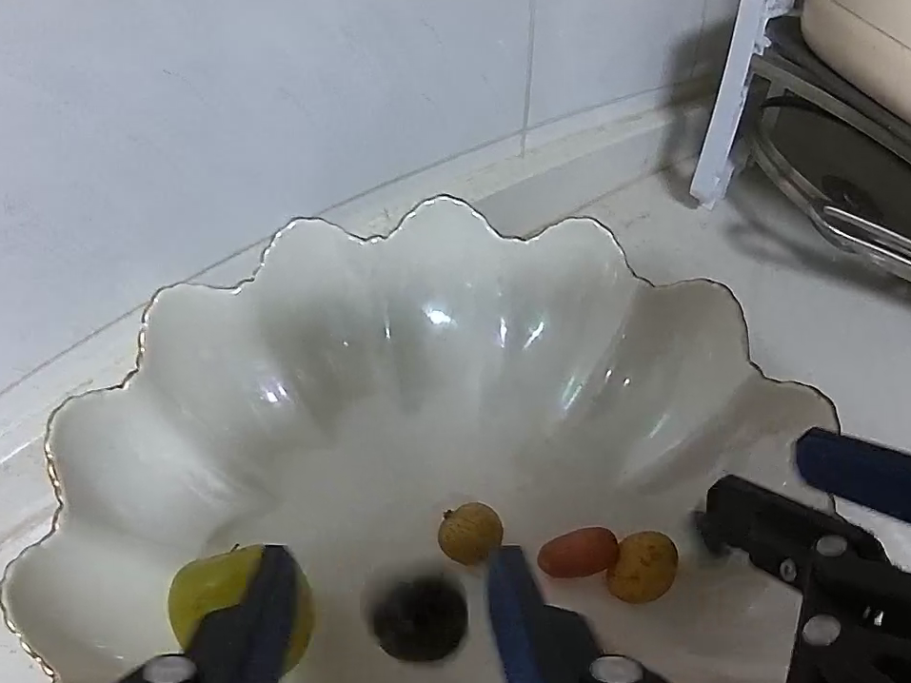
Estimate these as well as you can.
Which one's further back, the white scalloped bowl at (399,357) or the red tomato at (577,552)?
The white scalloped bowl.
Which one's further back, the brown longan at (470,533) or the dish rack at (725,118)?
The dish rack.
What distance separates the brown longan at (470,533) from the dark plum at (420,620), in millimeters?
38 mm.
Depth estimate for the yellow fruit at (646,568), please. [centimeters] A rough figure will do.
19 cm.
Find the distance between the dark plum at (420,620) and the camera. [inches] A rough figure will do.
8 in.
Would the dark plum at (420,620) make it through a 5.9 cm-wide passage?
Yes.
